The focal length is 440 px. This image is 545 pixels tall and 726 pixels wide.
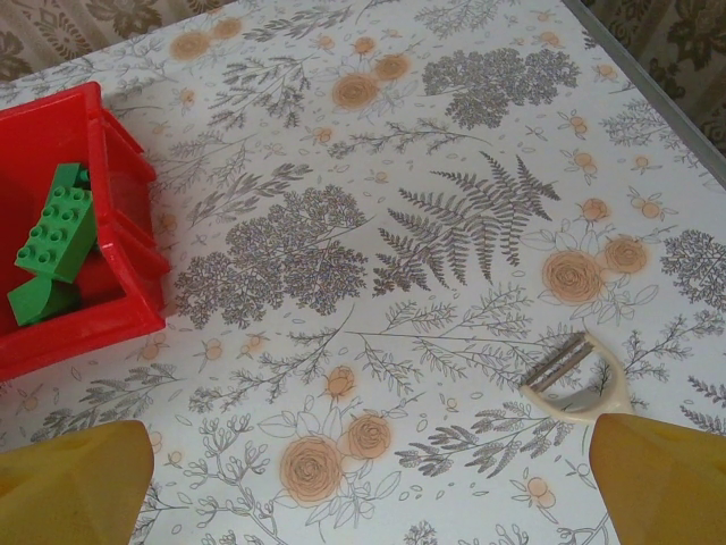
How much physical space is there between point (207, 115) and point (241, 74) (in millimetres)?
53

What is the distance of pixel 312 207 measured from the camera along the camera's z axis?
1.144ft

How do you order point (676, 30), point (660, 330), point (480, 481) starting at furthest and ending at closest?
point (676, 30) → point (660, 330) → point (480, 481)

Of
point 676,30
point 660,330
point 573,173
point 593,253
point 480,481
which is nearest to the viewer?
point 480,481

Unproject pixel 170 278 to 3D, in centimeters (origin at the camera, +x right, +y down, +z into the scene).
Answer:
(-15.0, 0.5, 33.8)

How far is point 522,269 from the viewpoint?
31.2cm

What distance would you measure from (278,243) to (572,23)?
328mm

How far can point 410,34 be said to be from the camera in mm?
409

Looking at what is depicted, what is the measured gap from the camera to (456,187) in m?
0.342

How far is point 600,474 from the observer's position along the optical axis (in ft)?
0.299

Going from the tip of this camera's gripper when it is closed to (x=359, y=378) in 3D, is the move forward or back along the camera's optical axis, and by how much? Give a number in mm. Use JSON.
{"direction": "forward", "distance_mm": 201}

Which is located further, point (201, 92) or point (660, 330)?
point (201, 92)

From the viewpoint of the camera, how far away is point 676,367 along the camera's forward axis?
0.276 meters

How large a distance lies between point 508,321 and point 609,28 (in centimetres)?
35.2

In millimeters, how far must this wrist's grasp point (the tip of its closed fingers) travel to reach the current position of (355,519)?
203

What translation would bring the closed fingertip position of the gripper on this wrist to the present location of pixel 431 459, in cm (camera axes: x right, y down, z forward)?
(3.9, 7.9, 17.8)

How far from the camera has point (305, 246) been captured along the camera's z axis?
0.336 meters

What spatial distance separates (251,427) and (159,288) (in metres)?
0.124

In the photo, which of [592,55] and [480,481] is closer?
[480,481]

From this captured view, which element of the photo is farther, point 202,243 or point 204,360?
point 202,243

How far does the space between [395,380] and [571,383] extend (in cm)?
11.1

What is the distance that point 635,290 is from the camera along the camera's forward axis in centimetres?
29.8

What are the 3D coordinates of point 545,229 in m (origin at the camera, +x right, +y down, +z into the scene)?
(0.130, -0.031, 0.321)

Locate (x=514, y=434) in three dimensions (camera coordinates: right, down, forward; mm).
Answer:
(91, 100, 272)

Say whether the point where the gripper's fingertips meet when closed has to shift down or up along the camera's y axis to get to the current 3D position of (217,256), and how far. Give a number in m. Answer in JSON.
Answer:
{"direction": "up", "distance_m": 0.048}

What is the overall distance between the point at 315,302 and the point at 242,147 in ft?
0.521

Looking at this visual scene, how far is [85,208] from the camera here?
0.999ft
